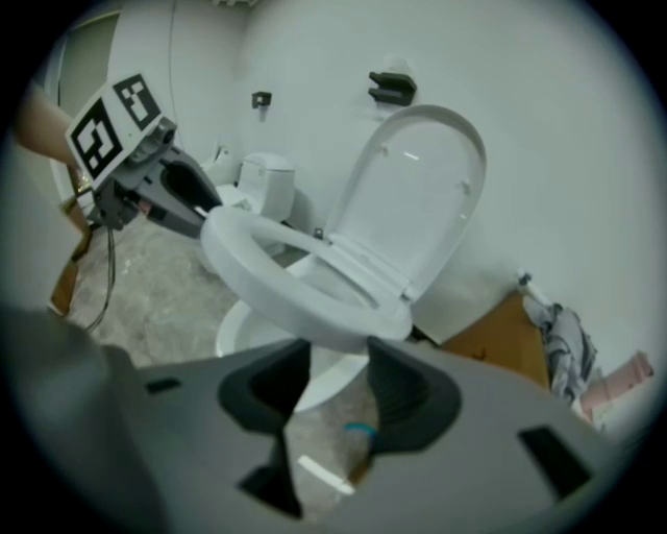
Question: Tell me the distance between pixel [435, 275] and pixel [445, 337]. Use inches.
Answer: Roughly 23.8 in.

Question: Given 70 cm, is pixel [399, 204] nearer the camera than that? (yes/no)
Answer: Yes.

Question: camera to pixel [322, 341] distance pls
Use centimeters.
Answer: Roughly 9.6 cm.

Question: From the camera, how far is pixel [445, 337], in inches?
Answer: Roughly 28.4 in.

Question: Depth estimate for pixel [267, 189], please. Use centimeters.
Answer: Roughly 72.6 cm.

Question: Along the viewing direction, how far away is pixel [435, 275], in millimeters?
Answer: Roughly 384 mm.

